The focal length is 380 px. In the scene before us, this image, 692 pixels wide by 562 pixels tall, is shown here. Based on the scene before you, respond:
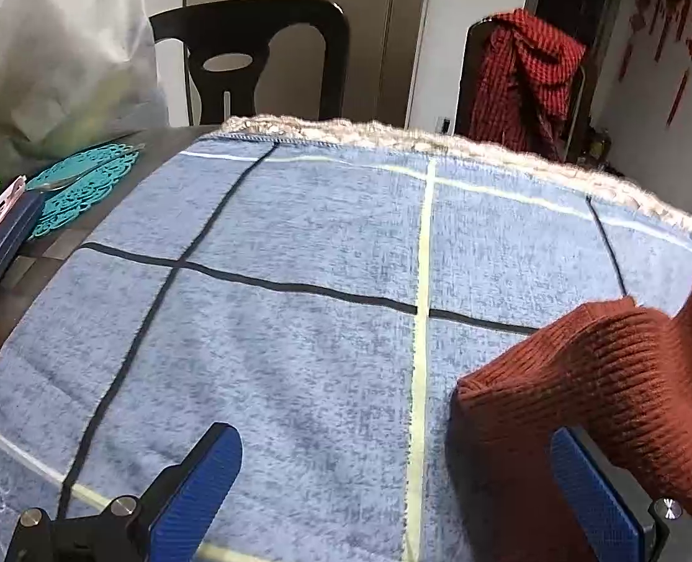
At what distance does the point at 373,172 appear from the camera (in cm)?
32.6

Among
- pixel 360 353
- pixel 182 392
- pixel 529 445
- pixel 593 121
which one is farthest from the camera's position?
pixel 593 121

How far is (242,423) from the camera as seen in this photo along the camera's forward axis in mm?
161

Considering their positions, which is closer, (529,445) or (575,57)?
(529,445)

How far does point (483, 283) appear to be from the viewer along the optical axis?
238 mm

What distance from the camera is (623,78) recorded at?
7.020ft

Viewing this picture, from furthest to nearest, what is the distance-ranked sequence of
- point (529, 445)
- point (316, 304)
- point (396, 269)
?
point (396, 269) → point (316, 304) → point (529, 445)

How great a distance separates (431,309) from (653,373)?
0.467 ft

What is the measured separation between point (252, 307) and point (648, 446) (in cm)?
19.8

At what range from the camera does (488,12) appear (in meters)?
1.273

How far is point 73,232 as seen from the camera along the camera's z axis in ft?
0.963

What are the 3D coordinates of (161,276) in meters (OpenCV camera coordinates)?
(-0.120, -0.005, 0.228)

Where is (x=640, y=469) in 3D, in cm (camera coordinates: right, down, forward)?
(8.2, 5.3, 7.4)

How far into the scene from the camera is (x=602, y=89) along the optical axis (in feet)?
7.931

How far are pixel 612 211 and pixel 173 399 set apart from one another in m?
0.406

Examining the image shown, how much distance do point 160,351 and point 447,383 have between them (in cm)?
15.3

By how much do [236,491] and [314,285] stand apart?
0.128 m

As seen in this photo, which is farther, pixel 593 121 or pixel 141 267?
pixel 593 121

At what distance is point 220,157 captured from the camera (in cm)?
34.7

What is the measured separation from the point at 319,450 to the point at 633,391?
0.126m

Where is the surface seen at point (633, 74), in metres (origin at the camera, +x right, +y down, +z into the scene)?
(2.111, -1.680, 1.982)

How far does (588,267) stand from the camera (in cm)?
25.5

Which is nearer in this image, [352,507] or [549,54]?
[352,507]
